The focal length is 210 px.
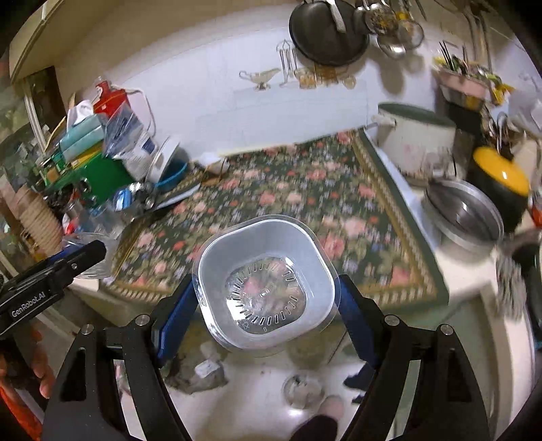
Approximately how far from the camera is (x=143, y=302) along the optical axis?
0.343 meters

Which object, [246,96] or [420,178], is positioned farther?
[246,96]

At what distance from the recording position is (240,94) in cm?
56.4

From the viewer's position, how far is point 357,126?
0.592 m

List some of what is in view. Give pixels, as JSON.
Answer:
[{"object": "square clear plastic cup", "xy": [264, 285]}]

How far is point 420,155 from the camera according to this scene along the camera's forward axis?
37.7 centimetres

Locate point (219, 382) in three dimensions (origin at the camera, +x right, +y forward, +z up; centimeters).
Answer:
(-22.4, 76.7, -75.5)

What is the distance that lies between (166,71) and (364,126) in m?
0.694

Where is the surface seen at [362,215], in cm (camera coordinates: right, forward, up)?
(20.9, 41.7, 1.9)

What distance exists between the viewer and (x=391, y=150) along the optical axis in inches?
17.33

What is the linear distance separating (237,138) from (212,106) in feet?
0.474

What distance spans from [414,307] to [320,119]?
23.29 inches

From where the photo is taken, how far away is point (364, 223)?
15.74 inches

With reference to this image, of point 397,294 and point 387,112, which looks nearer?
point 397,294

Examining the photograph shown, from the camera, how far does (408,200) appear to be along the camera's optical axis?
1.346ft

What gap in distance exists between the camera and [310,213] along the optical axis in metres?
0.453

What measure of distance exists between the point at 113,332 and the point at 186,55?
73.1 centimetres

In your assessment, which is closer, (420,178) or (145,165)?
(420,178)
